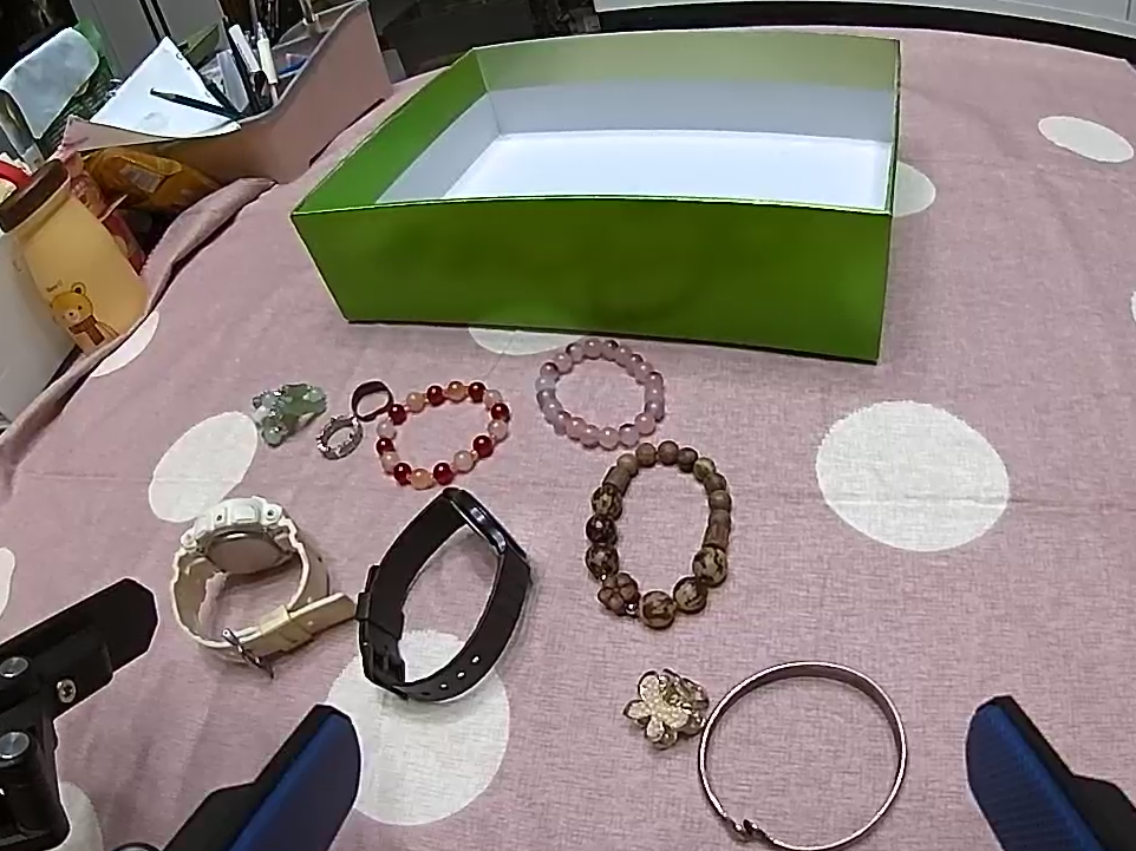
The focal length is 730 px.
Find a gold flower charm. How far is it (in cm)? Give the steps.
Location: (666, 705)
Opposite edges: (650, 741), (684, 678)
Size in pixels = sqrt((684 - 650)^2 + (741 - 678)^2) = 72 px
Real size ≈ 2.1 cm
Depth = focal length * real size / size in pixels = 730 * 2.1 / 72 = 21.3 cm
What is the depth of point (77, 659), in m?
0.110
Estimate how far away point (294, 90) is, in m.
0.459
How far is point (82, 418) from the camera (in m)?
0.358
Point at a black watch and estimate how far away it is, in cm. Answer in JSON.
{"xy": [384, 599], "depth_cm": 24.0}
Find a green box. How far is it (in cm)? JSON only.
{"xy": [738, 156], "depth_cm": 40.0}
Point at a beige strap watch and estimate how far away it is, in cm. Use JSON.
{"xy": [247, 535], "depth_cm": 24.3}
